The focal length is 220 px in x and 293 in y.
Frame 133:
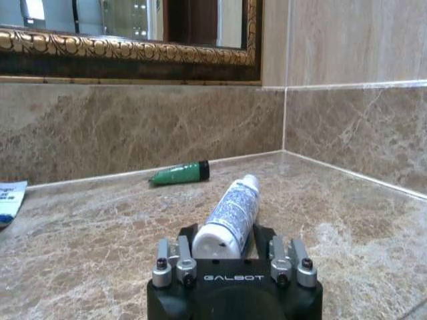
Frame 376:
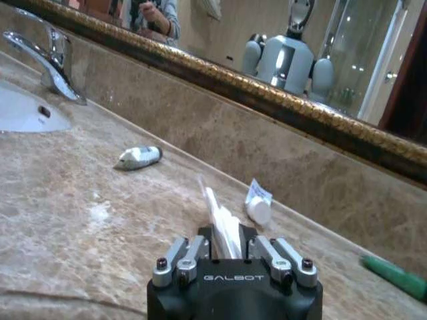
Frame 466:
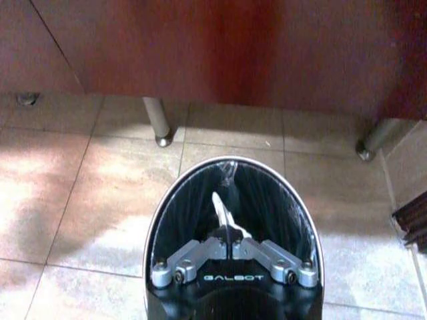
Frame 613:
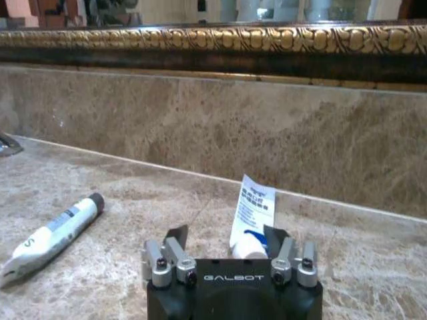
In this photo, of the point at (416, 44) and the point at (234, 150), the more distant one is the point at (234, 150).
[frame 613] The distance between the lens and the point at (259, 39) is 0.29 meters.
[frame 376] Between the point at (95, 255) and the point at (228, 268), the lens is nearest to the point at (228, 268).
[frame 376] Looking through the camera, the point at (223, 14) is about 2.93 meters away.
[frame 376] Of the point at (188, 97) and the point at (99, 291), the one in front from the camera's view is the point at (99, 291).
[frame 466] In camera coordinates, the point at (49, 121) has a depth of 0.73 meters.
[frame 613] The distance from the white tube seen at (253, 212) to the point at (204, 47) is 0.19 meters.
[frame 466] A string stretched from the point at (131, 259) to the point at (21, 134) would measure 0.52 meters.
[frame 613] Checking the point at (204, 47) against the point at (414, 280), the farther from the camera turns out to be the point at (204, 47).
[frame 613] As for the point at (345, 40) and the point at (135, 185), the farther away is the point at (135, 185).
